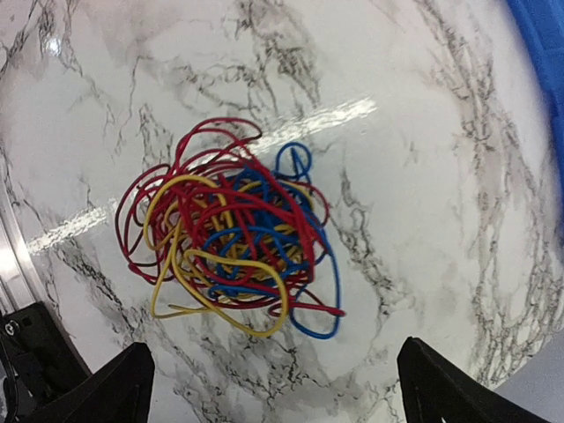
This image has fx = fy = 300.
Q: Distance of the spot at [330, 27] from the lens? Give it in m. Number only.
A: 0.163
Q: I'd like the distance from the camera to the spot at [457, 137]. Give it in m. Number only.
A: 0.178
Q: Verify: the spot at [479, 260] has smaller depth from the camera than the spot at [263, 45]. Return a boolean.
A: false
